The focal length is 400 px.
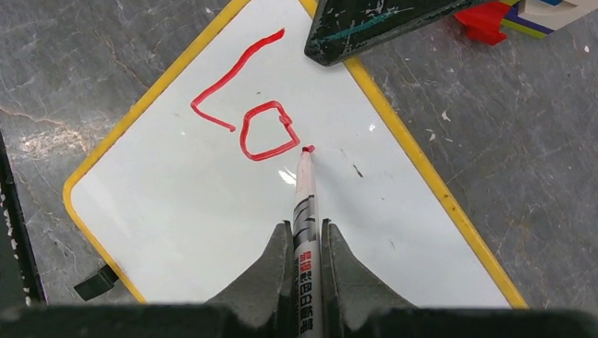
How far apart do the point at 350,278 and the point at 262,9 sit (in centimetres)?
13.2

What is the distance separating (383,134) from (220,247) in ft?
0.378

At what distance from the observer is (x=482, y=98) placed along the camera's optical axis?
0.385m

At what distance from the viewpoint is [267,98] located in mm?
191

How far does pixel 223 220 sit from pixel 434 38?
277 millimetres

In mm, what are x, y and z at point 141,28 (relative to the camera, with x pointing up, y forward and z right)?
(107, 314, -120)

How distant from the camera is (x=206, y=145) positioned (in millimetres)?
211

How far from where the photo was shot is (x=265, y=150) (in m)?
0.200

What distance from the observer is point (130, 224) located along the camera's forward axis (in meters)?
0.249

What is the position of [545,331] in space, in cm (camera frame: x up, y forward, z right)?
(-1.4, 3.2, 2.1)

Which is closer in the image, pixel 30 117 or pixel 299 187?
pixel 299 187

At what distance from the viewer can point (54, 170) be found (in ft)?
0.942

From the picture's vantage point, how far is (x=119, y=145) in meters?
0.232

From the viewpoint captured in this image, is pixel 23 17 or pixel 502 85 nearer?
pixel 23 17

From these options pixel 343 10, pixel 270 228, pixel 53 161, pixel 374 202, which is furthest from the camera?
pixel 53 161

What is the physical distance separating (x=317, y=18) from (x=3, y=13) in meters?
0.256

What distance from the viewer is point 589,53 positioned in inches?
16.83
